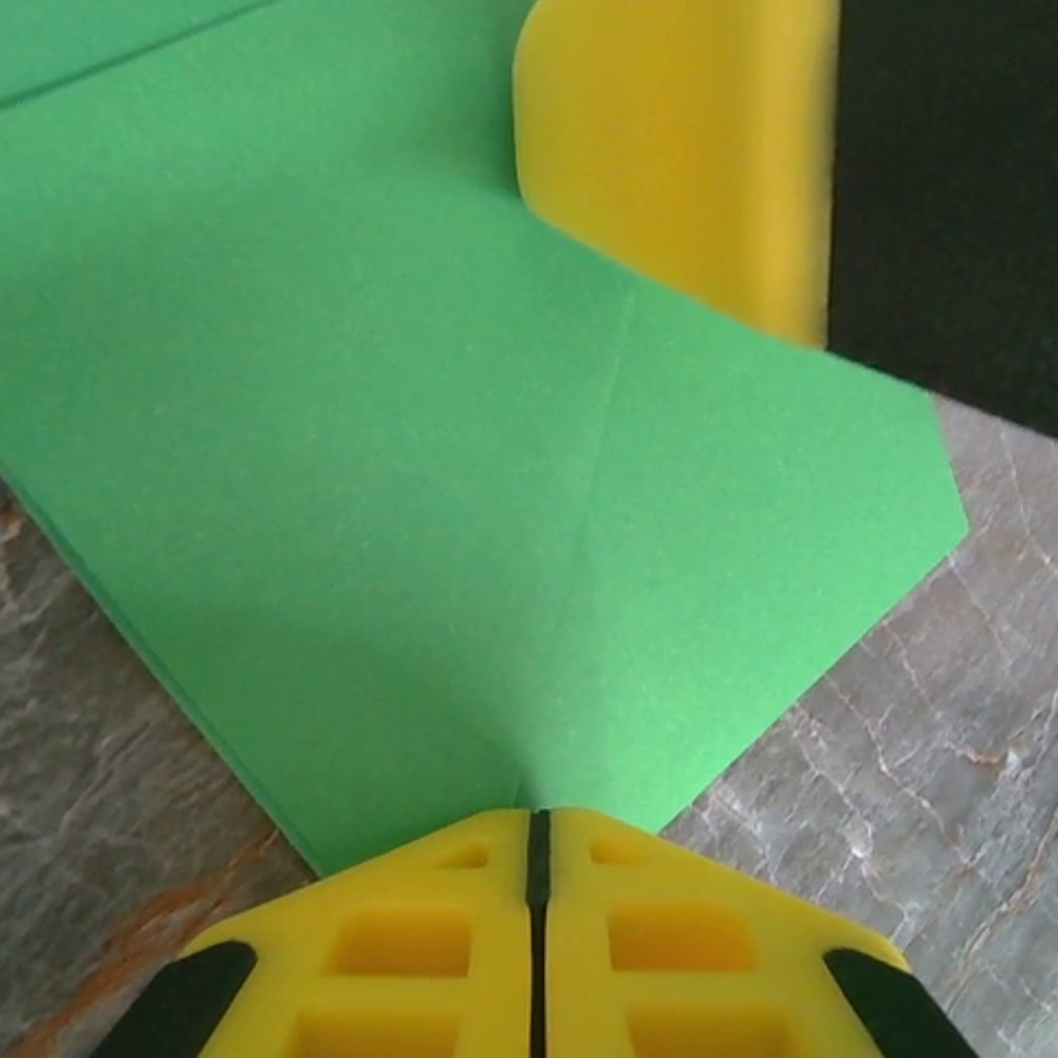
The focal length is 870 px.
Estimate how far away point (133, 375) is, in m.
0.07
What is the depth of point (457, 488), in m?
0.08
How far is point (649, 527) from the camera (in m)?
0.10
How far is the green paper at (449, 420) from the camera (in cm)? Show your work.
Physical span ≈ 9.4 cm
Endpoints: (152, 54), (727, 762)
Span in the image = √((727 − 152)² + (762 − 54)²) = 912 px
Depth = focal length × physical span ÷ span in the image = 870 × 9.4 ÷ 912 = 9.0 cm
